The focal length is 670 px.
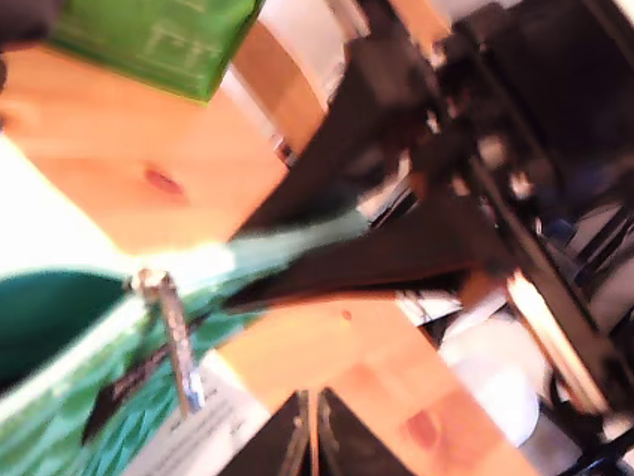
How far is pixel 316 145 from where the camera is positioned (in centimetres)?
21.3

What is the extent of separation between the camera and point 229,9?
1.662ft

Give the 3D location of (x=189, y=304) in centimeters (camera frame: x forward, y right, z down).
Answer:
(17.1, -3.3, 1.7)

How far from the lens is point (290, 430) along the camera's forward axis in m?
0.109

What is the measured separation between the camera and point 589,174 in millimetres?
192

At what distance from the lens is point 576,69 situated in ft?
0.630

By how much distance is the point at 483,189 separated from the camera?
0.204 metres

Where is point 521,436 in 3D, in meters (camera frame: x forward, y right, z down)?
(1.779, 0.533, 0.518)

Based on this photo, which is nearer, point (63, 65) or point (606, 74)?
point (606, 74)

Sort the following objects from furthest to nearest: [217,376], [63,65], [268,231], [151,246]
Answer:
[63,65] → [151,246] → [217,376] → [268,231]

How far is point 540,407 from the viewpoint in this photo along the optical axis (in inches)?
91.02

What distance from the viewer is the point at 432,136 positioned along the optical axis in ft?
0.693

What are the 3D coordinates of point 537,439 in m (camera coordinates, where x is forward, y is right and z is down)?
(2.173, 0.702, 0.642)

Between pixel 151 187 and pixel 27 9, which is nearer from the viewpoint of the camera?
pixel 27 9

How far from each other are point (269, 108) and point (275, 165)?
0.152m

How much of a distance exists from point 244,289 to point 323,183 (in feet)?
0.134

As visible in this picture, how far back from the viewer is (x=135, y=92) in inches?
19.91

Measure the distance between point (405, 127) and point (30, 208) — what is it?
0.224 metres

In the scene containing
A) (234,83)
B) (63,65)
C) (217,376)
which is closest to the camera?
(217,376)

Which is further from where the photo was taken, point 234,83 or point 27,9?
point 234,83

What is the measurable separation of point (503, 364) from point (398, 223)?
172.5cm

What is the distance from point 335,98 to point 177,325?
95 mm

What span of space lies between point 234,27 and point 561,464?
2.034 m
